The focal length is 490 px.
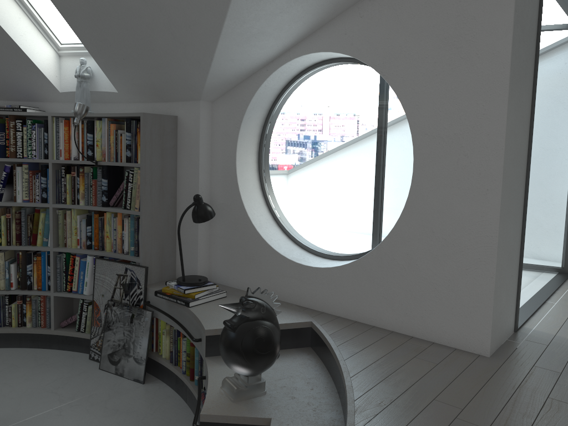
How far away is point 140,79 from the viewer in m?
3.92

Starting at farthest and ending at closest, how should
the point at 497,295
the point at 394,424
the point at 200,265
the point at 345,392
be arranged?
the point at 200,265 > the point at 497,295 > the point at 345,392 > the point at 394,424

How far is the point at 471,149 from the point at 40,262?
3.62 m

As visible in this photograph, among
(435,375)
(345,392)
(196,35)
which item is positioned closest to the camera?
(345,392)

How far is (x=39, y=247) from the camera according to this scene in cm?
423

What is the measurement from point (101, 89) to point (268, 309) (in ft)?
8.83

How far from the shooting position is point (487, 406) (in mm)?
2177

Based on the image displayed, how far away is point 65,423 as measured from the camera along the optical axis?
3.17m

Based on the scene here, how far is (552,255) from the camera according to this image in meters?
24.1

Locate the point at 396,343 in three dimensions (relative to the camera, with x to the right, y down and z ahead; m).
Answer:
(0.66, 0.85, 2.87)

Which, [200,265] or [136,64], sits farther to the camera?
[200,265]

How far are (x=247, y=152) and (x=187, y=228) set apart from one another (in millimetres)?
801

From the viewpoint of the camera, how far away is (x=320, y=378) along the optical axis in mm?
2782

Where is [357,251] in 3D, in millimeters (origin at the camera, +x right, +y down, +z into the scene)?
(3298, 2392, 22065)

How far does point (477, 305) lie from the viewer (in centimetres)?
274

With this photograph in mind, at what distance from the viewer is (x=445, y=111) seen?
9.15ft

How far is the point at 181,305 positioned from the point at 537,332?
93.6 inches

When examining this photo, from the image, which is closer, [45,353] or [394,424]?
[394,424]

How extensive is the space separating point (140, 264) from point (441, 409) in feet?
8.43

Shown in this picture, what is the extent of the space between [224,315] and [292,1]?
2016 mm

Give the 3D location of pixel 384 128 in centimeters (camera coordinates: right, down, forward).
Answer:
(417, -291, 2049)

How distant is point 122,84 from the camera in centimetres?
406

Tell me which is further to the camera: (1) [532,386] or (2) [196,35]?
(2) [196,35]
